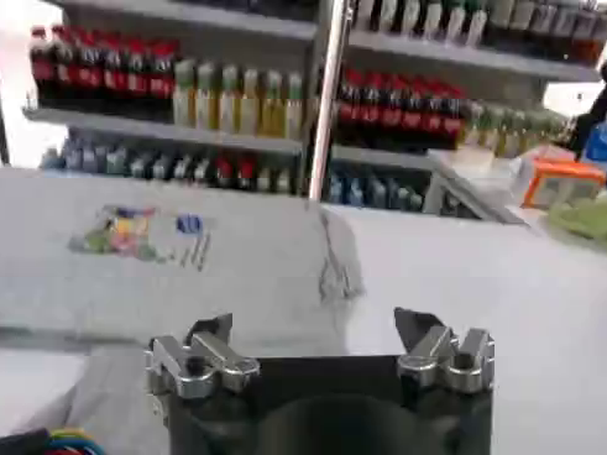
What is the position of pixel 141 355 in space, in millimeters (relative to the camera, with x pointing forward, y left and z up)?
(309, 123, -97)

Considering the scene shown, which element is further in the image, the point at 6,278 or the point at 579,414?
the point at 6,278

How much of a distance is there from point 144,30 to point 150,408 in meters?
1.572

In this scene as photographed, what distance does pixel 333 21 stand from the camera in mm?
1134

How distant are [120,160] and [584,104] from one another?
5.521 feet

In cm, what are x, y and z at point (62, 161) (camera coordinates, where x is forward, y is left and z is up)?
(139.9, 82.4, 22.5)

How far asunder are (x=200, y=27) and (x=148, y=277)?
1375 mm

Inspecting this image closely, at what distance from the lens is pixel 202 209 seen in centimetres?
57.7

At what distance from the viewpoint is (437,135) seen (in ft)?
4.599

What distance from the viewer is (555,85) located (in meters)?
1.661

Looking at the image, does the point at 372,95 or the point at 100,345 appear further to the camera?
the point at 372,95

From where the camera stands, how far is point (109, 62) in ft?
4.167

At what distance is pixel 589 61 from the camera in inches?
53.75

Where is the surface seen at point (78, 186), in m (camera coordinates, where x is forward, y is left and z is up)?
(0.595, 0.327, 0.060)

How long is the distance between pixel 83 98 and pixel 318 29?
77.6 centimetres

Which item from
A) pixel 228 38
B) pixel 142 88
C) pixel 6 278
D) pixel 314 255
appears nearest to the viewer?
pixel 6 278

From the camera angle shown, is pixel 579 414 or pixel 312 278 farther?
pixel 312 278

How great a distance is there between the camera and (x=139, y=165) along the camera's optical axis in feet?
4.607

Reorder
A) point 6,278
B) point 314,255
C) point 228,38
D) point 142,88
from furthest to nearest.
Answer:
point 228,38, point 142,88, point 314,255, point 6,278

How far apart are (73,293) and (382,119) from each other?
3.878 ft

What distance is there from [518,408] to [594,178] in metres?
0.687

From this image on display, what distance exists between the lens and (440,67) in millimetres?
1605

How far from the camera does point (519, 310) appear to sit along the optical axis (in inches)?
17.68
